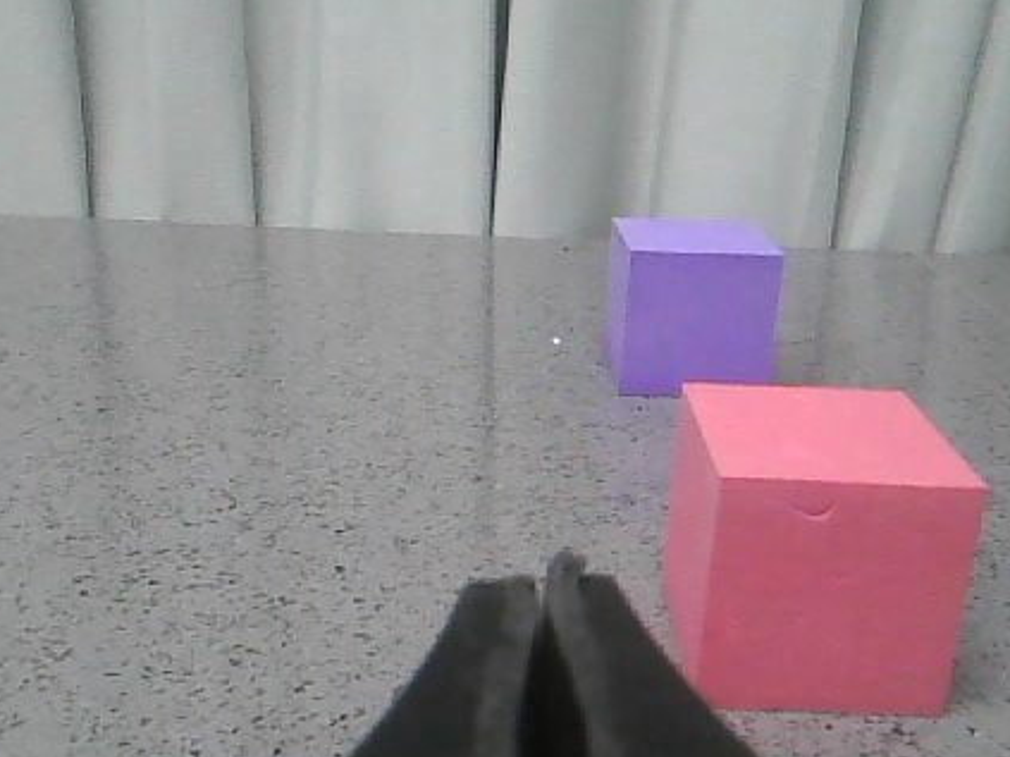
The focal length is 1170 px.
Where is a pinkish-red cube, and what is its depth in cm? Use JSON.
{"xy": [824, 519], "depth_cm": 25.9}
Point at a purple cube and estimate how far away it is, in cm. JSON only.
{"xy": [691, 282], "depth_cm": 45.5}
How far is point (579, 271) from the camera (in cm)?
65.3
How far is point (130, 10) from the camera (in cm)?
67.0
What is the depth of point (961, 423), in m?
0.46
